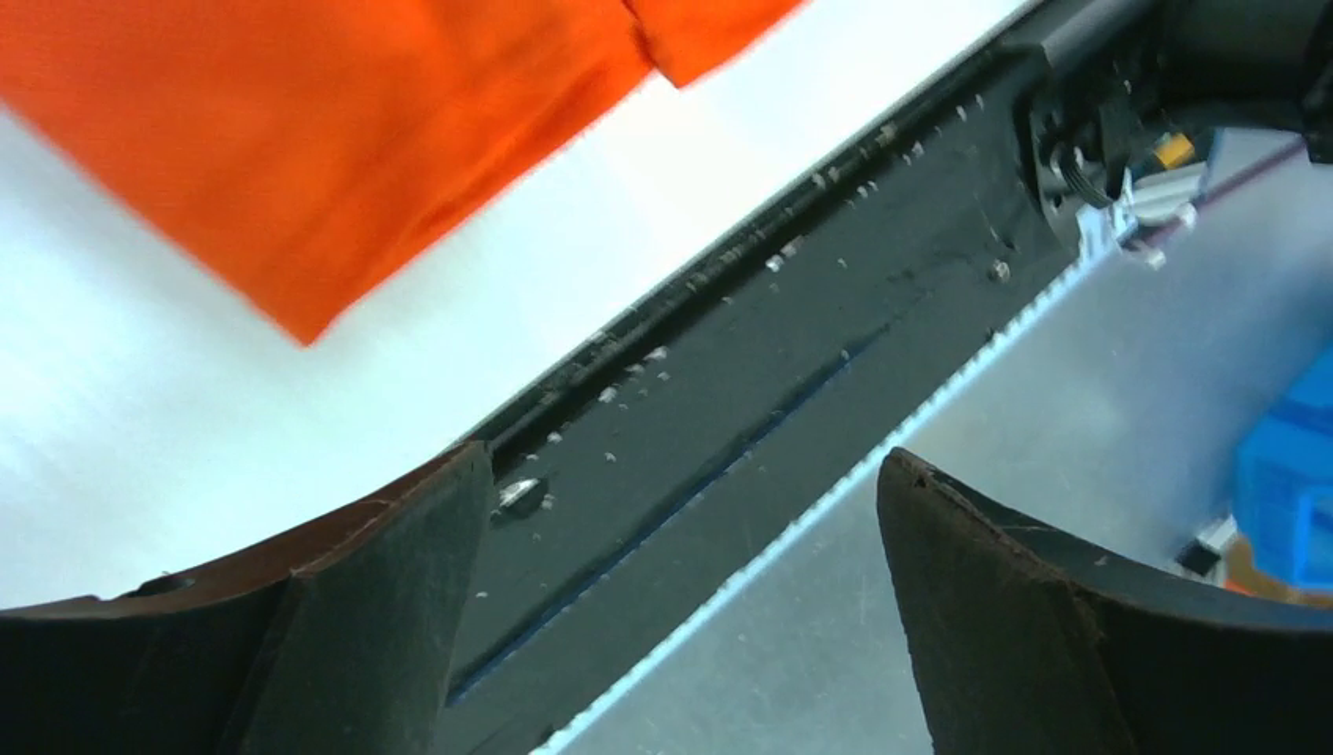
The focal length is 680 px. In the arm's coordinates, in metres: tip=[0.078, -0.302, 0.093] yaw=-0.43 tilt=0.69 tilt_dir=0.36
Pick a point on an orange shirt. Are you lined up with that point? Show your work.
Orange shirt: at (362, 142)
Spot straight below the gripper: (542, 345)
Gap right in the image ≈ -0.045 m
Gap up in the image ≈ 0.065 m
Image right, in the arm's axes = (cos(yaw), sin(yaw)) = (cos(-0.43), sin(-0.43)) = (0.909, -0.417)
Image up, in the arm's axes = (-sin(yaw), cos(yaw)) = (0.417, 0.909)
Move = gap right × image right + gap up × image up = -0.045 × (0.909, -0.417) + 0.065 × (0.417, 0.909) = (-0.014, 0.078) m
Target = tip + move = (0.078, -0.302) + (-0.014, 0.078) = (0.064, -0.224) m
Distance to move = √((-0.014)² + 0.078²) = 0.079 m
Lined up (within 0.02 m)? 0.079 ≥ 0.02, so no
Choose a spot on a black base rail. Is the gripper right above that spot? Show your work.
Black base rail: at (756, 409)
Spot straight below the gripper: (542, 345)
Gap right in the image ≈ 0.087 m
Gap up in the image ≈ -0.044 m
Image right, in the arm's axes = (cos(yaw), sin(yaw)) = (cos(-0.43), sin(-0.43)) = (0.909, -0.417)
Image up, in the arm's axes = (-sin(yaw), cos(yaw)) = (0.417, 0.909)
Move = gap right × image right + gap up × image up = 0.087 × (0.909, -0.417) + (-0.044) × (0.417, 0.909) = (0.061, -0.076) m
Target = tip + move = (0.078, -0.302) + (0.061, -0.076) = (0.139, -0.378) m
Distance to move = √(0.061² + (-0.076)²) = 0.097 m
Lined up (within 0.02 m)? 0.097 ≥ 0.02, so no
